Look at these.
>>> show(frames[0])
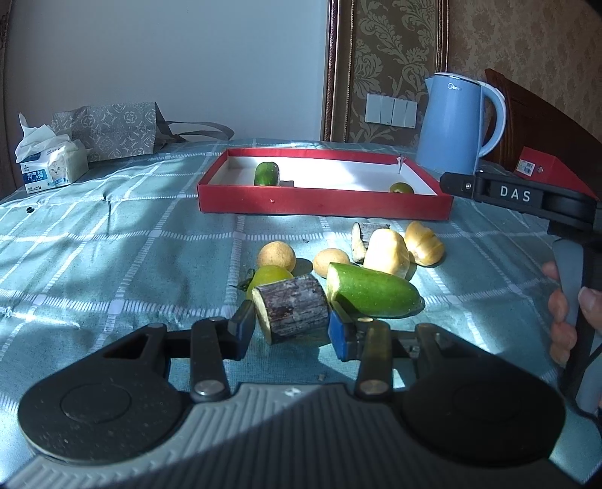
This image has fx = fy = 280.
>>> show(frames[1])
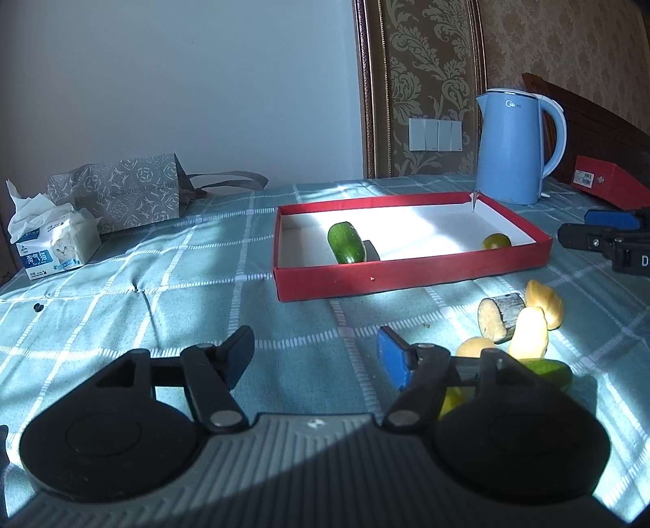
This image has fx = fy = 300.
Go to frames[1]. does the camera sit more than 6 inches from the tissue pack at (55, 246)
Yes.
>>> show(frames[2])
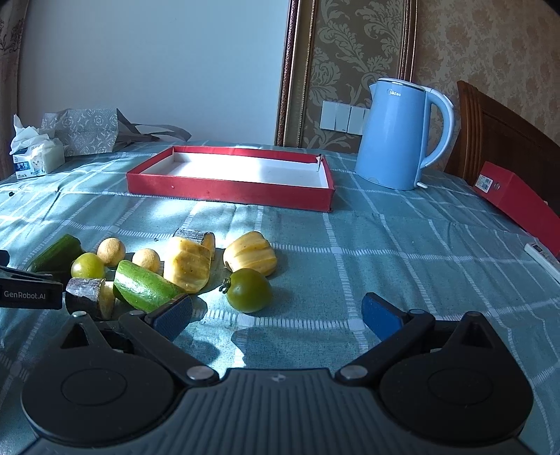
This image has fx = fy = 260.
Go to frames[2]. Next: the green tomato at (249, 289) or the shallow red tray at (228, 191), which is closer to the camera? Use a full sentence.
Looking at the green tomato at (249, 289) and the shallow red tray at (228, 191), what sits nearer the lens is the green tomato.
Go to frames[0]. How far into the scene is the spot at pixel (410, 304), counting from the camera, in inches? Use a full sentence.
Measured from the camera, the spot at pixel (410, 304) is 7.0 inches away.
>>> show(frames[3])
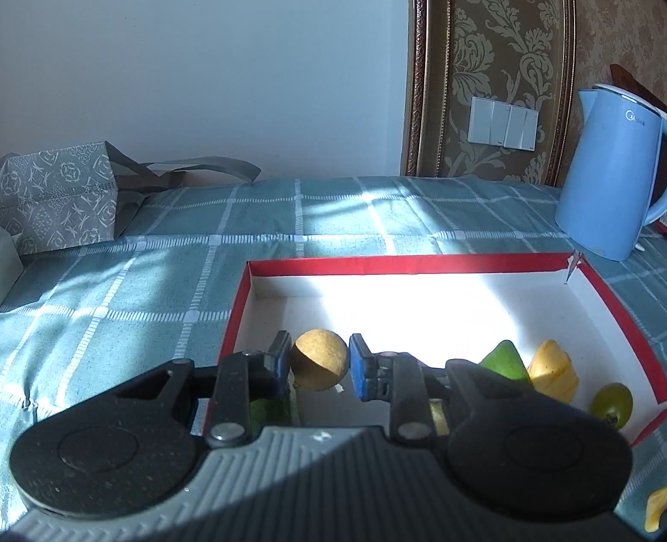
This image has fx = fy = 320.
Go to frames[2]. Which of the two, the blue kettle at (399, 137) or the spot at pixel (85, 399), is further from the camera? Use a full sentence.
When the blue kettle at (399, 137) and the spot at pixel (85, 399) are compared by camera distance, the farther is the blue kettle at (399, 137).
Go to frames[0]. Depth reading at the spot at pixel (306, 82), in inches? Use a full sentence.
The spot at pixel (306, 82) is at a depth of 28.5 inches.
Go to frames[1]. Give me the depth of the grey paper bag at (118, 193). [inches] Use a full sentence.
The camera sees the grey paper bag at (118, 193) at a depth of 17.9 inches.
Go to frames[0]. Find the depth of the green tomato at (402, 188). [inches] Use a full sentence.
The estimated depth of the green tomato at (402, 188) from the camera is 13.0 inches.
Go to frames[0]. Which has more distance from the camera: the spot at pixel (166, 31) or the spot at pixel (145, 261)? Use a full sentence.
Of the spot at pixel (145, 261) and the spot at pixel (166, 31), the more distant from the viewpoint is the spot at pixel (166, 31).
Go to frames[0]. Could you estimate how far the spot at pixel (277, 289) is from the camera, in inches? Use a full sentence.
The camera is separated from the spot at pixel (277, 289) by 5.5 inches.
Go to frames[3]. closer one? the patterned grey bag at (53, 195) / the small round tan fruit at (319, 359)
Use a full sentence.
Of the patterned grey bag at (53, 195) and the small round tan fruit at (319, 359), the shallower in depth is the small round tan fruit.
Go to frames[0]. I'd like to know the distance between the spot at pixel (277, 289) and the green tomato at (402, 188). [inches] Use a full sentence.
The actual distance between the spot at pixel (277, 289) and the green tomato at (402, 188) is close to 10.1 inches.
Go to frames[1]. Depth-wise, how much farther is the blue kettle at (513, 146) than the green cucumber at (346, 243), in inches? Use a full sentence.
The blue kettle at (513, 146) is more remote from the camera than the green cucumber at (346, 243) by 6.7 inches.
